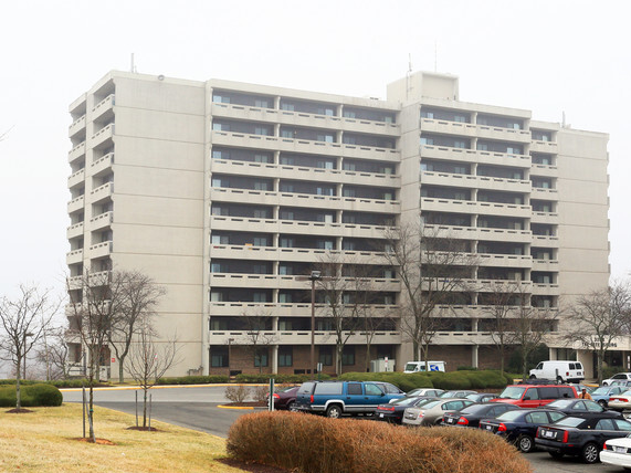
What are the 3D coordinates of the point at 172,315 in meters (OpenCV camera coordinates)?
(-13.49, 7.48, 71.90)

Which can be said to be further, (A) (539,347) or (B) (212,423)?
(A) (539,347)

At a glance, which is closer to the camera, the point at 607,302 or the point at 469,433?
the point at 469,433

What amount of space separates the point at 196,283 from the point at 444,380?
3096 cm

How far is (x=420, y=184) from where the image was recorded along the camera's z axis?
260 ft

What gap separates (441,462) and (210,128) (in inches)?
2493

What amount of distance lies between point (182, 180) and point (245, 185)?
621cm

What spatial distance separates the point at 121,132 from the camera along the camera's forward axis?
235 ft

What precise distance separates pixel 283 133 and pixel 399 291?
20.5m

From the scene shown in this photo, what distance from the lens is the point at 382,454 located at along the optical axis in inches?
587

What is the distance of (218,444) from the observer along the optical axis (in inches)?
953

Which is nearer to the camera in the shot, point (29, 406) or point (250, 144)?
point (29, 406)

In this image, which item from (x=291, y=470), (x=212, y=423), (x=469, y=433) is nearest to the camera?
(x=469, y=433)

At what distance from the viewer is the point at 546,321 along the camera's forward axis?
75.6m

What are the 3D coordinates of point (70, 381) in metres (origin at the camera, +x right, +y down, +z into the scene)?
(-17.63, 10.45, 54.69)

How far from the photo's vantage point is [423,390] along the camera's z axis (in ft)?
122

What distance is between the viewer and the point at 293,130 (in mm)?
79134

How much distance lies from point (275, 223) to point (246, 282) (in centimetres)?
655

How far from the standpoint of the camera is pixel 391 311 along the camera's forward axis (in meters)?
77.7

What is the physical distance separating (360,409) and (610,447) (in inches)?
580

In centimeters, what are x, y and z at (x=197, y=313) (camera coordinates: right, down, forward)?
(-1138, 740, 7310)

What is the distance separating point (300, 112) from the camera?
7934 centimetres

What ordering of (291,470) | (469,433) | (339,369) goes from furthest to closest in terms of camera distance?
(339,369) > (291,470) > (469,433)
